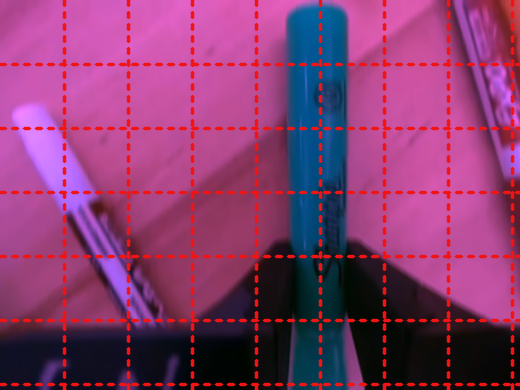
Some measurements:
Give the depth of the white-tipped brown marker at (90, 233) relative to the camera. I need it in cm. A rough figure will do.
Approximately 9 cm
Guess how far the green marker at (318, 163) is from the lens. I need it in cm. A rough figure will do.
Approximately 9 cm
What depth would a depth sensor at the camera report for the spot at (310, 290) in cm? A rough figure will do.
Approximately 9 cm
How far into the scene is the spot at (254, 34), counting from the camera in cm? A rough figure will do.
Approximately 10 cm
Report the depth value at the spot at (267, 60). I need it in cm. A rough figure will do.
Approximately 10 cm
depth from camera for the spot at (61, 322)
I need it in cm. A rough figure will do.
Approximately 10 cm
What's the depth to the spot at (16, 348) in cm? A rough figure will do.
Approximately 4 cm
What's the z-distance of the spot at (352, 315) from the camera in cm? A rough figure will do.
Approximately 9 cm
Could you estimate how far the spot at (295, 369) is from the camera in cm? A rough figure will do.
Approximately 9 cm
